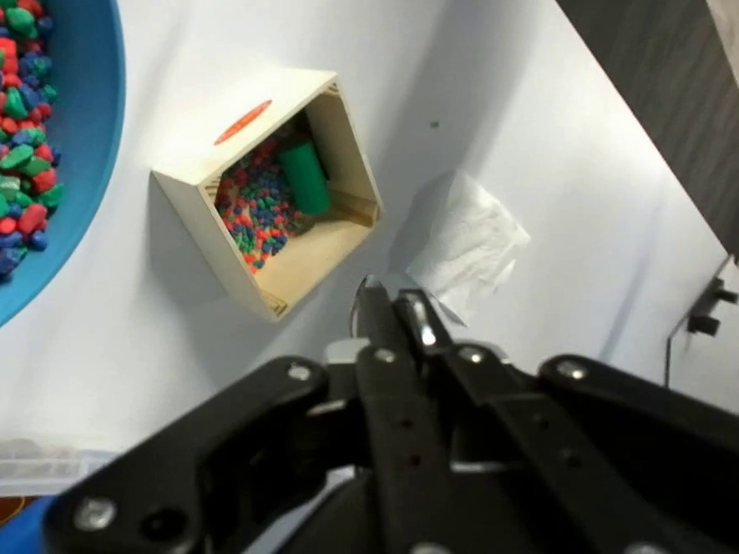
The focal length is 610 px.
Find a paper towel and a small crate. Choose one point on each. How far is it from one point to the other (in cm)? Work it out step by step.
Paper towel: at (478, 239), depth ≈ 68.4 cm
Small crate: at (292, 92), depth ≈ 42.2 cm
Difference across the image ≈ 22.9 cm
Depth difference = 68.4 - 42.2 = 26.2 cm
Total distance = √(difference across the image² + depth difference²) = √(22.9² + 26.2²) = 34.8 cm
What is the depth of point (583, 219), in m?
0.83
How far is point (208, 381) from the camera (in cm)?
50.8
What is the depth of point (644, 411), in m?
0.11
